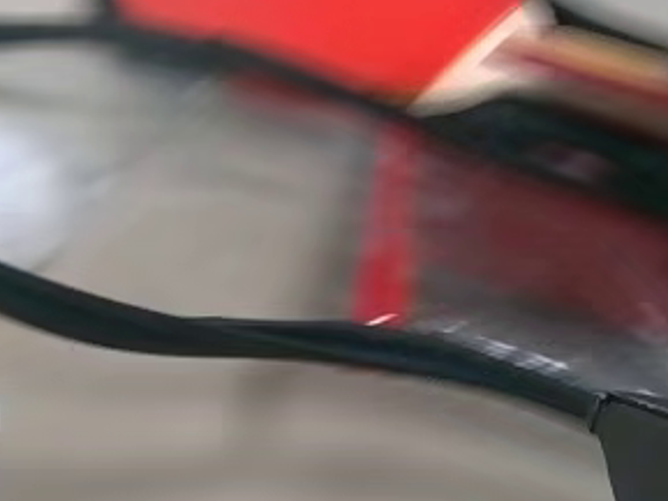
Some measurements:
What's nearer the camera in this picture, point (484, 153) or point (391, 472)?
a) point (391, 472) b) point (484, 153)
a
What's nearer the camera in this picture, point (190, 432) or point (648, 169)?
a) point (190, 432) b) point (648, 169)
a
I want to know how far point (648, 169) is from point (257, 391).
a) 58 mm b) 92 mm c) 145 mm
c
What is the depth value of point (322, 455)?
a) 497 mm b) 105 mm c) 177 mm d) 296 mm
c
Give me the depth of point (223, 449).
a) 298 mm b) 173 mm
b
